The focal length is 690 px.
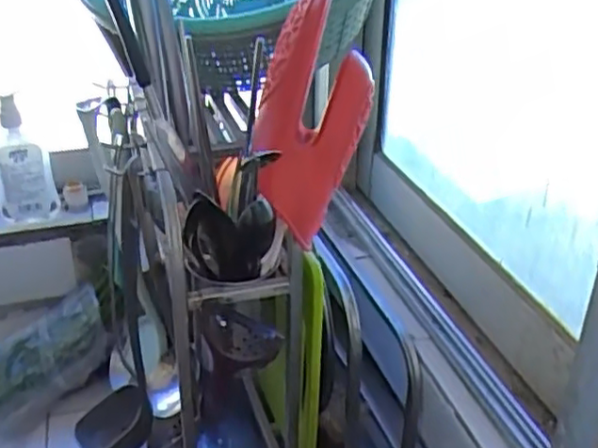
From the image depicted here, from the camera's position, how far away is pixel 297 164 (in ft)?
1.613

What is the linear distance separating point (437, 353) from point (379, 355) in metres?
0.123

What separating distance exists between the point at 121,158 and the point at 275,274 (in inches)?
6.28

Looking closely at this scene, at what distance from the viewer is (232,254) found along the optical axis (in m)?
0.497

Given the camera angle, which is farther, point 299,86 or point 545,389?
point 545,389

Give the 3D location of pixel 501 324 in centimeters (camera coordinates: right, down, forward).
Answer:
(17.6, 8.7, 61.2)

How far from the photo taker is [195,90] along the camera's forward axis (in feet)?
1.630

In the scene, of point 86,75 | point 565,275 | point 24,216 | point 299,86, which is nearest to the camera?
point 299,86

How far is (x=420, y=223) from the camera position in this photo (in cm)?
75.4

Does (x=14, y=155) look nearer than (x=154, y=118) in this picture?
No

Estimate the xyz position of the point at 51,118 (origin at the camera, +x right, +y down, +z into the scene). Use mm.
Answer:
(-273, -117, 752)

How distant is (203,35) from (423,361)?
354 mm

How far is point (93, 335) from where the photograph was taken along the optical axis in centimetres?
79.2

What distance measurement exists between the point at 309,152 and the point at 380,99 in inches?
13.29

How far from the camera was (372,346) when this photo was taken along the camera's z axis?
0.734m

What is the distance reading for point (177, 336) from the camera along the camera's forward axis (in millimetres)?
549

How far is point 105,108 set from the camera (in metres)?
0.625

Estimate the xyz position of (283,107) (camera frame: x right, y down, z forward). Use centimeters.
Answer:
(-1.1, -8.4, 50.2)

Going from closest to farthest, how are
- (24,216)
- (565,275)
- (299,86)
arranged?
(299,86), (565,275), (24,216)

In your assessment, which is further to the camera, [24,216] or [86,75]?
[24,216]

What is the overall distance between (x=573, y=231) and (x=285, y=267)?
0.732ft

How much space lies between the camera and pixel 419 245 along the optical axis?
753 mm

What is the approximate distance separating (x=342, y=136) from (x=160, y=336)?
12.51 inches
